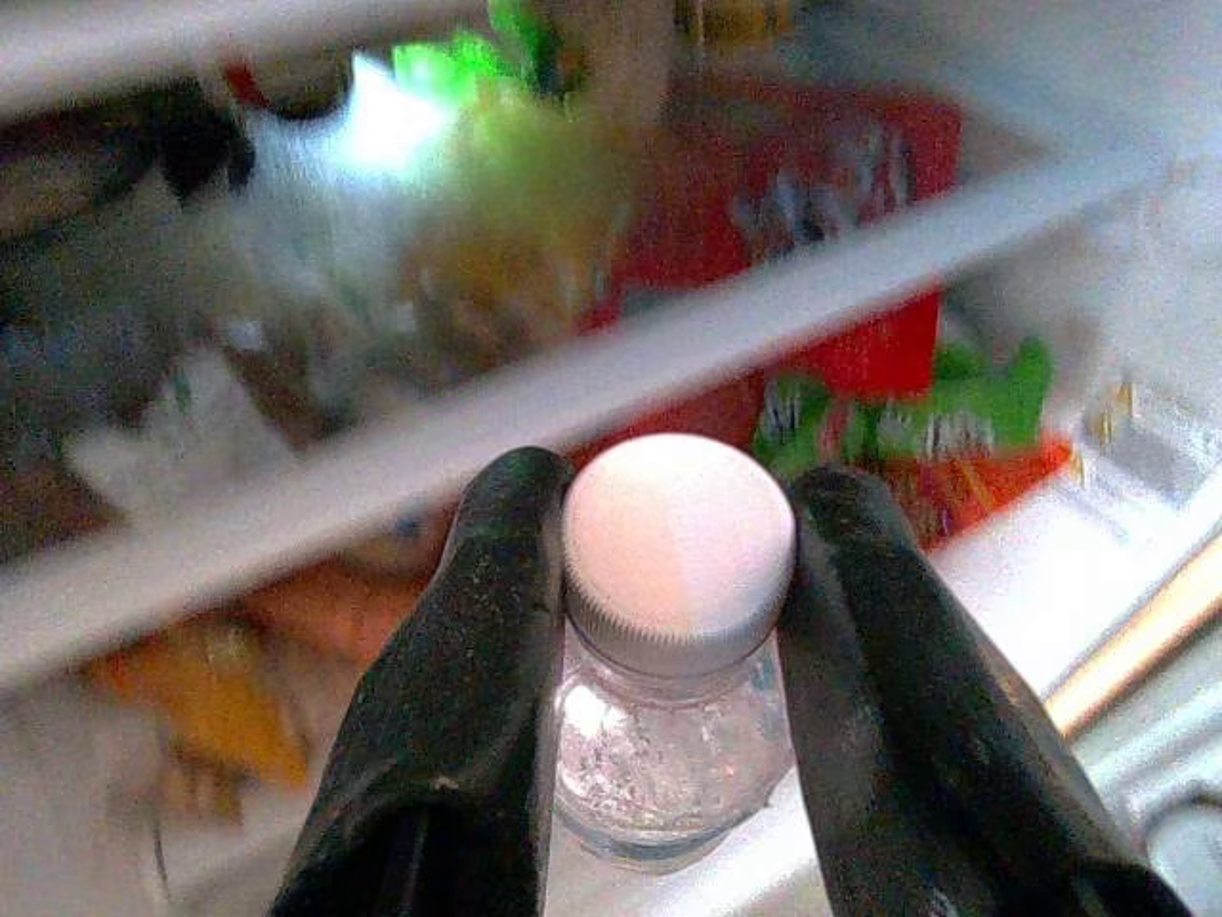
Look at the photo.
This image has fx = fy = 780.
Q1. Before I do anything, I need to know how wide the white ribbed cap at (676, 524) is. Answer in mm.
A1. 25 mm

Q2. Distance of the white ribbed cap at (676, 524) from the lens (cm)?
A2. 8.9 cm

